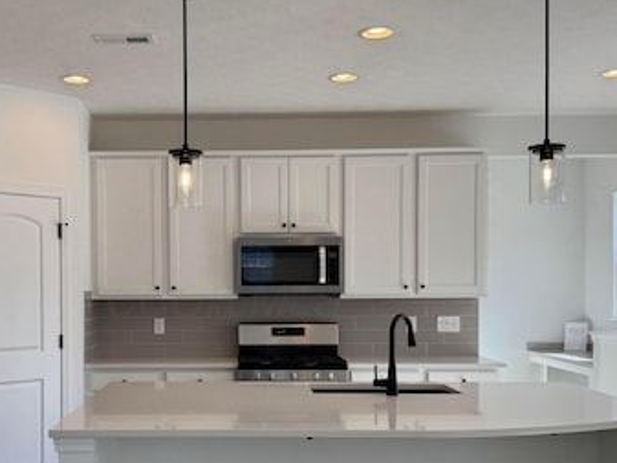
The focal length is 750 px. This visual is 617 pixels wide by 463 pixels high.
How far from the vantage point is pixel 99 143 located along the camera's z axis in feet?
17.3

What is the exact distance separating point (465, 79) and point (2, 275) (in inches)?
116

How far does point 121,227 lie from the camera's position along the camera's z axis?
16.7ft

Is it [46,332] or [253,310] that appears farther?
[253,310]

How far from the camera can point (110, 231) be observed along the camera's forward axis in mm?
5077

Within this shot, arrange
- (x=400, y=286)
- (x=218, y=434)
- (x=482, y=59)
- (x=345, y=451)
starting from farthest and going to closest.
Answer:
(x=400, y=286) > (x=482, y=59) > (x=345, y=451) > (x=218, y=434)

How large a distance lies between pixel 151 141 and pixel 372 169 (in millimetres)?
1571

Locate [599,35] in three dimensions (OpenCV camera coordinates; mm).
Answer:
(1382, -928, 3889)

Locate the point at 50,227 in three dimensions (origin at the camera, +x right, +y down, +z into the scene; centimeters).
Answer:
(-161, -3, 454)

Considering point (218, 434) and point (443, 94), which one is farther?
point (443, 94)

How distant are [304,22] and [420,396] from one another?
177cm

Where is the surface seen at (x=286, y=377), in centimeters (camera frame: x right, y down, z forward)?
(-14, 95, 482)

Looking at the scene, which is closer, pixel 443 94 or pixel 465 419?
pixel 465 419

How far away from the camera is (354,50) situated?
3.99 metres

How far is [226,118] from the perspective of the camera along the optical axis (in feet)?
17.7

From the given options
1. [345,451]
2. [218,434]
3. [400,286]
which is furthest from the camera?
[400,286]

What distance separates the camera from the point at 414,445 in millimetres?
3130

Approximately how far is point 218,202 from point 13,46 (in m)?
1.85

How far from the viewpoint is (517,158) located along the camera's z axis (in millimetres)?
5711

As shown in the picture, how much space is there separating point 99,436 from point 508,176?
552cm

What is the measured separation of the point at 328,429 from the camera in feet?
8.19

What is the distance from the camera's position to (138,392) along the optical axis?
323cm

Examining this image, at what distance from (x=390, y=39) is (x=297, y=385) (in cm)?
175
